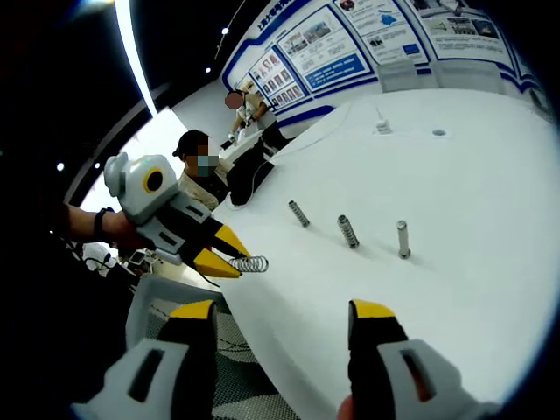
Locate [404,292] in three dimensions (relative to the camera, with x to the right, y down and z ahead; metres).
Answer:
(0.138, 0.087, 0.164)

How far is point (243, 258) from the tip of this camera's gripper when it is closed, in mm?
81

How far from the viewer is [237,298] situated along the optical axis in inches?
12.07

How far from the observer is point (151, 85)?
2.222m

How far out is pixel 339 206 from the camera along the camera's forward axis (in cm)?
33.9

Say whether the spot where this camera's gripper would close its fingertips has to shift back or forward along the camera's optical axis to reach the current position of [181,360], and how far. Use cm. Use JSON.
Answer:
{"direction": "back", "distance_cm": 8.0}

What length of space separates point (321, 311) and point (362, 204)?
0.197 metres

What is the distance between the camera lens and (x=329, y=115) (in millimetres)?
906

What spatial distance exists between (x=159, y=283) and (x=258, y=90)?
404.4 centimetres

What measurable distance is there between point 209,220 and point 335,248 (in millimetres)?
186

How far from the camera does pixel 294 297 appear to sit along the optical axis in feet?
0.813

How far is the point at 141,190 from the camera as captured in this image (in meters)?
0.148

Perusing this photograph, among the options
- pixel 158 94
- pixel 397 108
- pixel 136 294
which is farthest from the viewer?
pixel 158 94

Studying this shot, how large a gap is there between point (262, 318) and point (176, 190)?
0.220 m

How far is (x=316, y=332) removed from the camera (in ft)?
0.627

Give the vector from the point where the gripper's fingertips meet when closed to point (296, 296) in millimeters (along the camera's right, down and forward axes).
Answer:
(15, 53, 124)

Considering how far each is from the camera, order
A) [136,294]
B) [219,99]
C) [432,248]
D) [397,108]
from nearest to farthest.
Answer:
[432,248], [136,294], [397,108], [219,99]

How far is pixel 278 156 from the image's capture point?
80.7 cm

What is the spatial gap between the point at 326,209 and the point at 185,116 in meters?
4.782

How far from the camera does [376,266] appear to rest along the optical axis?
212 millimetres

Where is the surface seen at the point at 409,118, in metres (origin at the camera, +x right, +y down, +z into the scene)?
(0.404, -0.316, 0.427)

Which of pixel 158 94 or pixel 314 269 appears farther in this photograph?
pixel 158 94

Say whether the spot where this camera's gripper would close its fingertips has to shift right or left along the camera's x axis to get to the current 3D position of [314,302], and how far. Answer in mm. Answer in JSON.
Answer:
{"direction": "right", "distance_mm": 38}

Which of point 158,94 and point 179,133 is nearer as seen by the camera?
point 158,94

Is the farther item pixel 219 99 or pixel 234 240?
pixel 219 99

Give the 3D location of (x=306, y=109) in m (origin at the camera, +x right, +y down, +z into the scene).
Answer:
(0.410, -1.881, 2.834)

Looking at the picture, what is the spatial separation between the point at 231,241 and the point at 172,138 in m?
4.667
